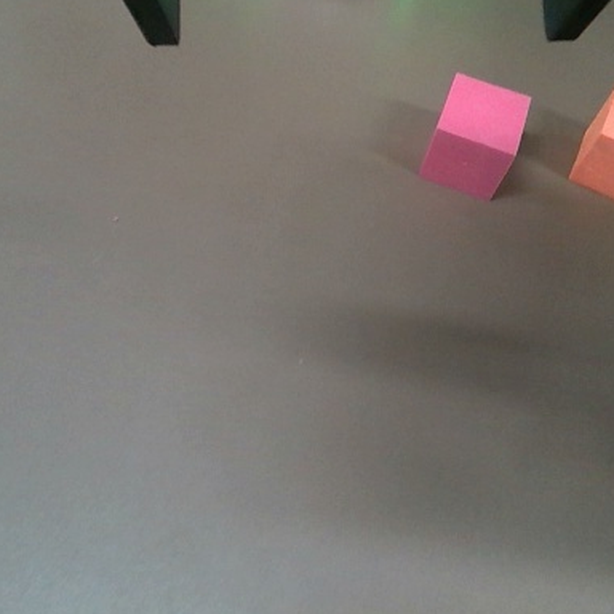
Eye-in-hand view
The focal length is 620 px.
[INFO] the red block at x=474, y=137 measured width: 0.060 m
